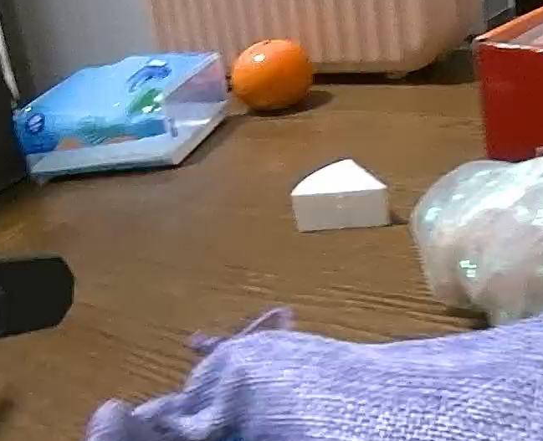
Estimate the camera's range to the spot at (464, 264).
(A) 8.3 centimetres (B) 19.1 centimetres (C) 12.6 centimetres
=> (B) 19.1 centimetres
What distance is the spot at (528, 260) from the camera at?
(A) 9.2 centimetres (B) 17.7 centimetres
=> (B) 17.7 centimetres
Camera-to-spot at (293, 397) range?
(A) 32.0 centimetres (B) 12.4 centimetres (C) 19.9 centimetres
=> (B) 12.4 centimetres
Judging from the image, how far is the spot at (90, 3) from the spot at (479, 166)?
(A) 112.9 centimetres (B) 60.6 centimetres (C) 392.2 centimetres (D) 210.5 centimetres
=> (C) 392.2 centimetres
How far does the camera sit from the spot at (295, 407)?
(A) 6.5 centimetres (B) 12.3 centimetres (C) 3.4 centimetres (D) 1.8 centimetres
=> (B) 12.3 centimetres
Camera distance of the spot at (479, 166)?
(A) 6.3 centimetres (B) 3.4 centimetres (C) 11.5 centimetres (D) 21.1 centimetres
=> (D) 21.1 centimetres
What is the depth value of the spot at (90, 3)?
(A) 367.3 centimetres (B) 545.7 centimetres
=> (A) 367.3 centimetres
